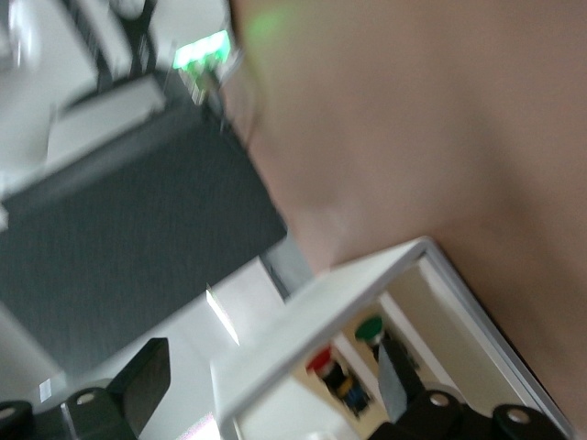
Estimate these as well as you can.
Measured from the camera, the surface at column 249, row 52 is 511 mm away.
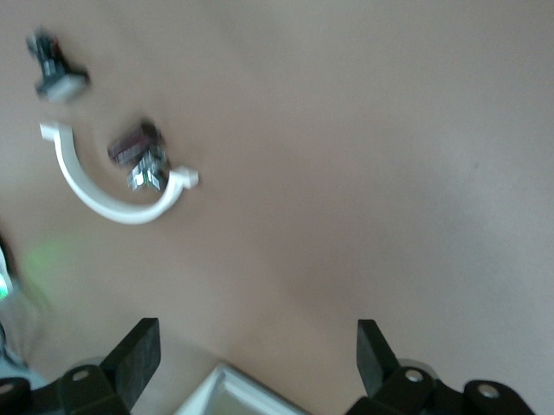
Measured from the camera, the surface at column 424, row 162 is 346 mm away.
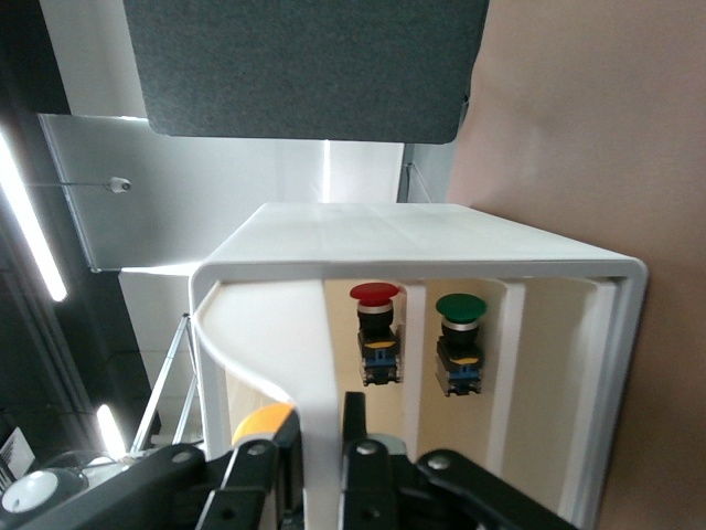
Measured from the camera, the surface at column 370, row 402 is 360 mm away.
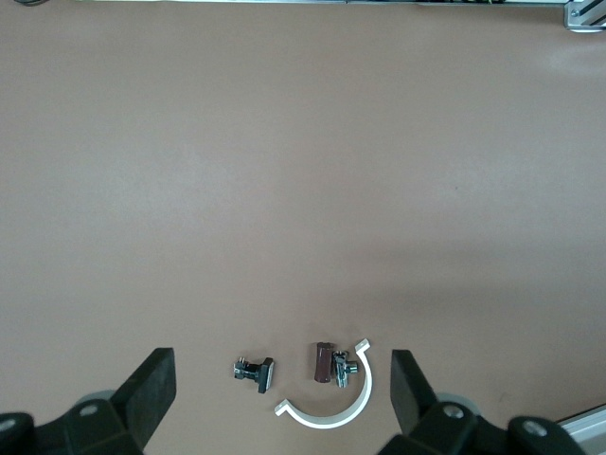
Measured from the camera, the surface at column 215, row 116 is 614 mm away.
